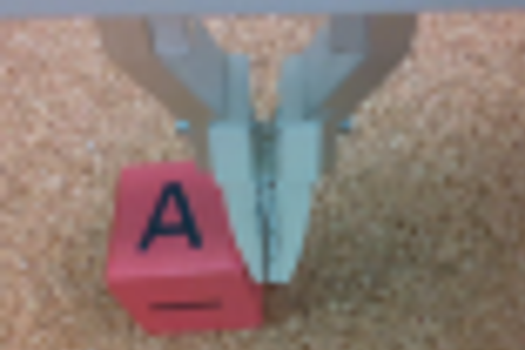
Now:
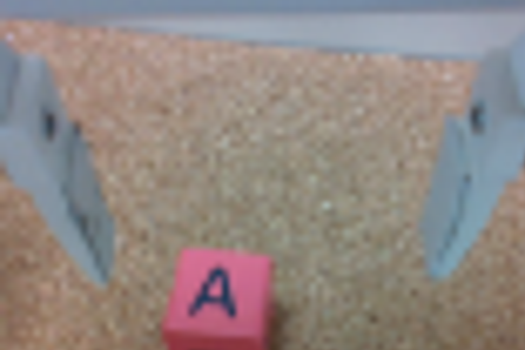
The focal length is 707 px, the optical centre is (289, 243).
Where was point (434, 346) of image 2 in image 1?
[483, 247]
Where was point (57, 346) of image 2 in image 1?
out of view
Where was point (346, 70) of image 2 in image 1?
out of view
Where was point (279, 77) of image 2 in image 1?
out of view
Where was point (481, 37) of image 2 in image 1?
out of view
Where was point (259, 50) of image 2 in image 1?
out of view
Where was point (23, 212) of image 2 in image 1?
out of view
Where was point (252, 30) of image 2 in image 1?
out of view
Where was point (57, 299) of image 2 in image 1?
out of view
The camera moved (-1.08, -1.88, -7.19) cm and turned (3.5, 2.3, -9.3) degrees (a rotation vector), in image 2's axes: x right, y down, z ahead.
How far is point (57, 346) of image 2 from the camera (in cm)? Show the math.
In image 1: out of view, so can't triangulate
Depth by eye ≈ 28.4 cm
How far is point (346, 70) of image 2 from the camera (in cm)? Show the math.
In image 1: out of view, so can't triangulate
Depth by eye ≈ 37.7 cm
